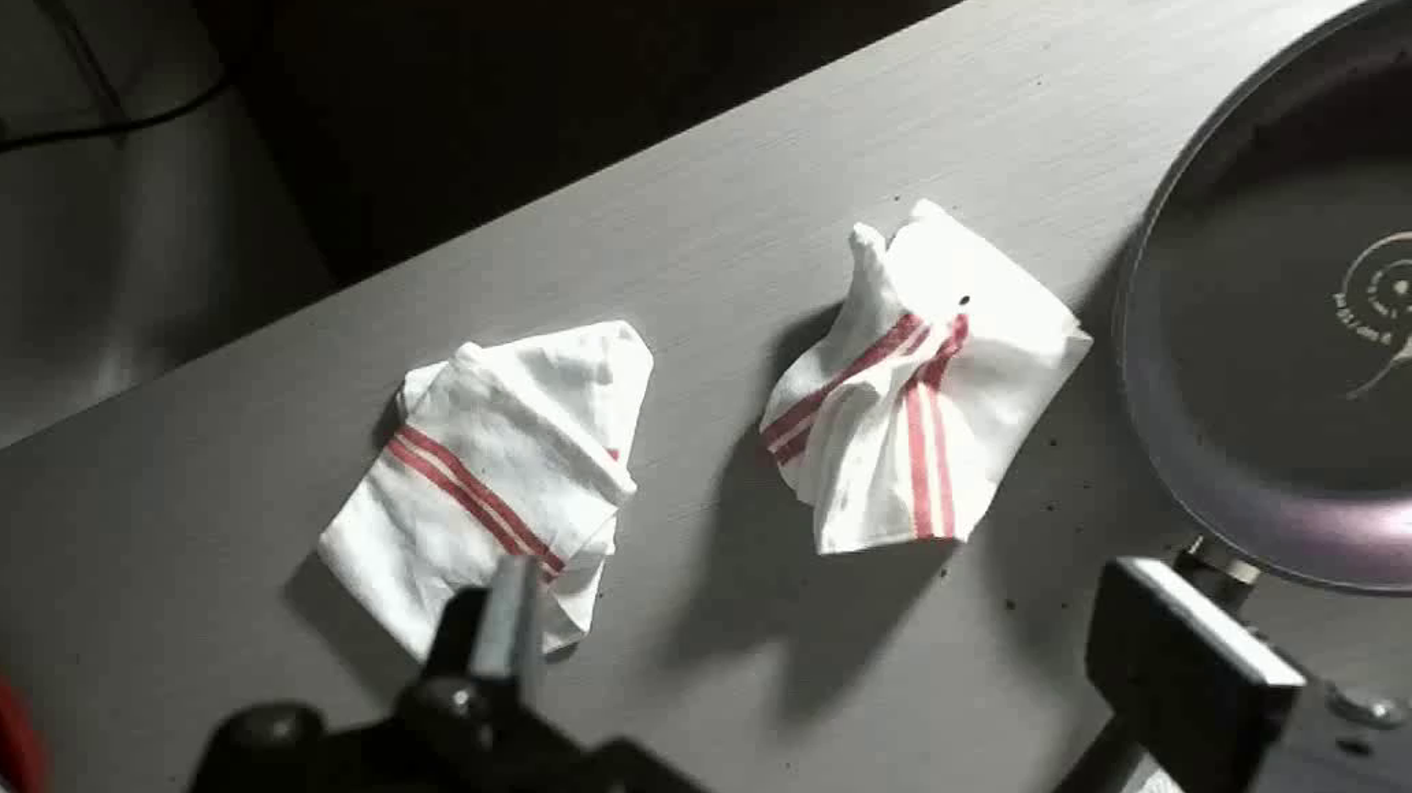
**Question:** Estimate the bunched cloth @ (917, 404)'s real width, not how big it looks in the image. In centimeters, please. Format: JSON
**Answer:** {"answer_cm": 13.0}

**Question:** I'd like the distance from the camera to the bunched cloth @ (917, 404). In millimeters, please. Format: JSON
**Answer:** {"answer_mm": 554}

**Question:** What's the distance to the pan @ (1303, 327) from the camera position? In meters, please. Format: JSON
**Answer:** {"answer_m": 0.551}

